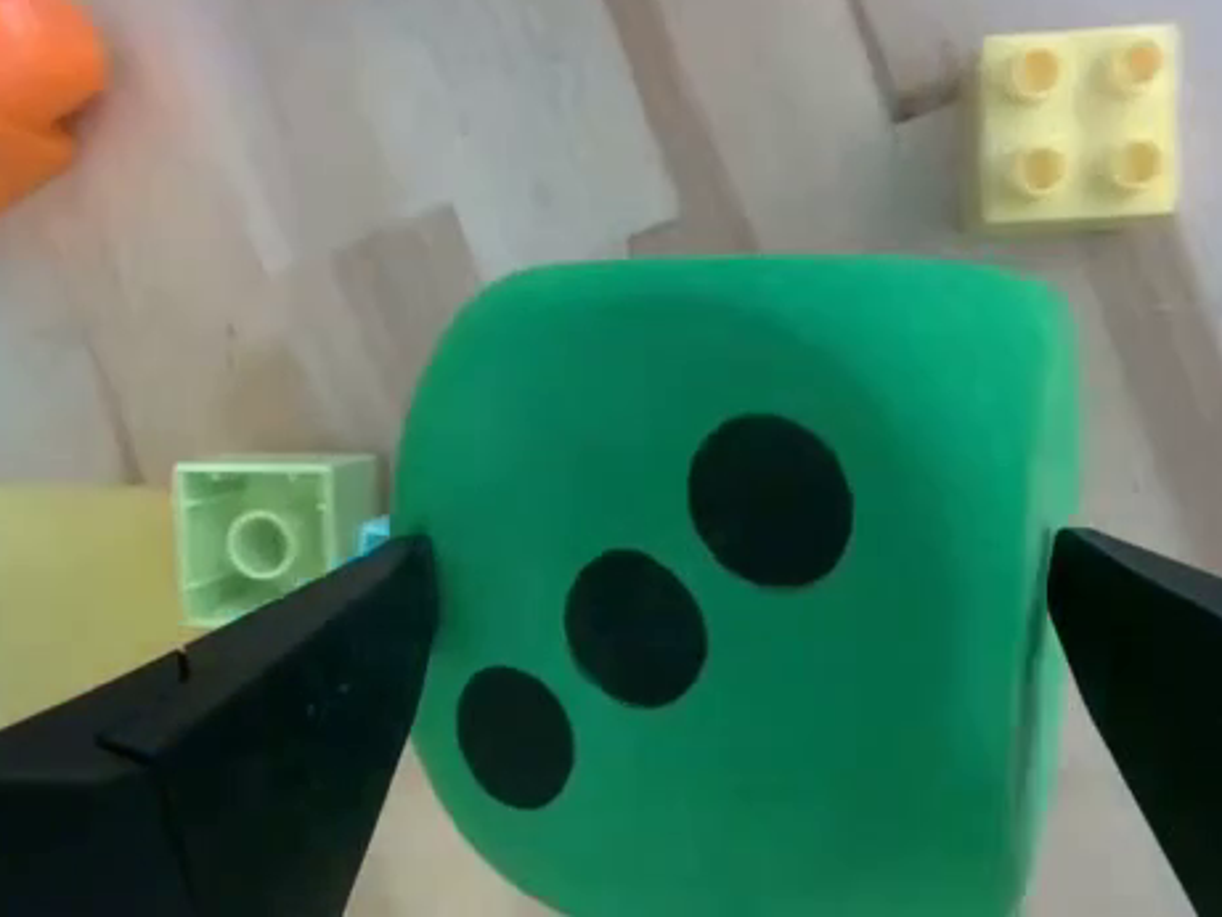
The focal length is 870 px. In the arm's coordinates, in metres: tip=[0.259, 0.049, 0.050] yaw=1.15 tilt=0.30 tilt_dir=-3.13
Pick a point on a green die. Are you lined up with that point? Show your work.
Green die: pixel (735, 462)
Going straight down, the gripper lands at: (764, 584)
Gap right in the image ≈ -0.003 m
Gap up in the image ≈ 0.018 m
Image right, in the arm's axes = (cos(yaw), sin(yaw)) = (cos(1.15), sin(1.15)) = (0.408, 0.913)
Image up, in the arm's axes = (-sin(yaw), cos(yaw)) = (-0.913, 0.408)
Move = gap right · image right + gap up · image up = -0.003 · (0.408, 0.913) + 0.018 · (-0.913, 0.408) = (-0.018, 0.005) m
Goal = tip + move = (0.259, 0.049) + (-0.018, 0.005) = (0.241, 0.054) m
Length of the move = √((-0.018)² + 0.005²) = 0.019 m
Lined up (within 0.02 m)? 0.019 < 0.02, so yes
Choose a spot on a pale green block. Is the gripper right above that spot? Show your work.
Pale green block: pixel (271, 510)
Going straight down, the gripper lands at: (764, 584)
Gap right in the image ≈ -0.094 m
Gap up in the image ≈ 0.000 m
Image right, in the arm's axes = (cos(yaw), sin(yaw)) = (cos(1.15), sin(1.15)) = (0.408, 0.913)
Image up, in the arm's axes = (-sin(yaw), cos(yaw)) = (-0.913, 0.408)
Move = gap right · image right + gap up · image up = -0.094 · (0.408, 0.913) + 0.000 · (-0.913, 0.408) = (-0.038, -0.086) m
Goal = tip + move = (0.259, 0.049) + (-0.038, -0.086) = (0.221, -0.037) m
Length of the move = √((-0.038)² + (-0.086)²) = 0.094 m
Lined up (within 0.02 m)? 0.094 ≥ 0.02, so no
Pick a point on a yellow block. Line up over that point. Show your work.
Yellow block: pixel (1072, 133)
Going straight down, the gripper lands at: (764, 584)
Gap right in the image ≈ 0.048 m
Gap up in the image ≈ 0.066 m
Image right, in the arm's axes = (cos(yaw), sin(yaw)) = (cos(1.15), sin(1.15)) = (0.408, 0.913)
Image up, in the arm's axes = (-sin(yaw), cos(yaw)) = (-0.913, 0.408)
Move = gap right · image right + gap up · image up = 0.048 · (0.408, 0.913) + 0.066 · (-0.913, 0.408) = (-0.041, 0.071) m
Goal = tip + move = (0.259, 0.049) + (-0.041, 0.071) = (0.218, 0.120) m
Length of the move = √((-0.041)² + 0.071²) = 0.082 m
Lined up before moving (within 0.02 m)? 0.082 ≥ 0.02, so no
